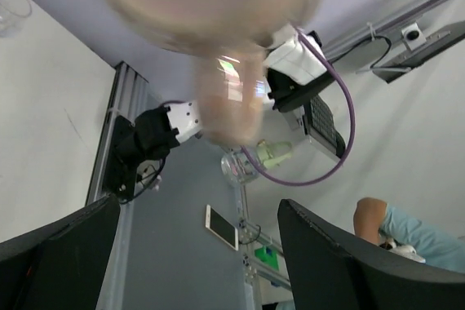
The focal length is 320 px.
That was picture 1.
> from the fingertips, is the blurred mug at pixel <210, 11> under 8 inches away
yes
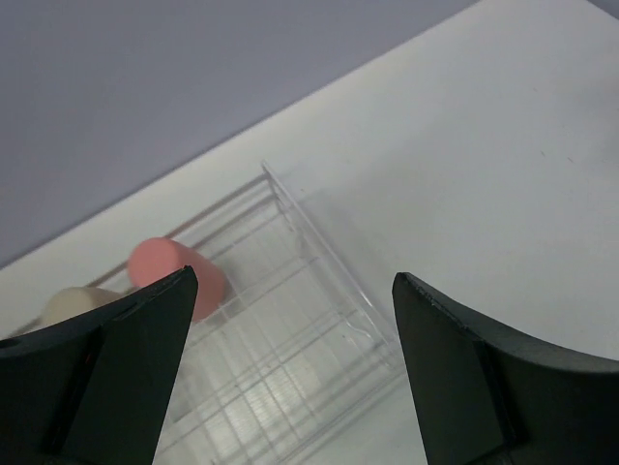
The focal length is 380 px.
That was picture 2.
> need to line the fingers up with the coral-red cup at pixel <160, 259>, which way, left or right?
left
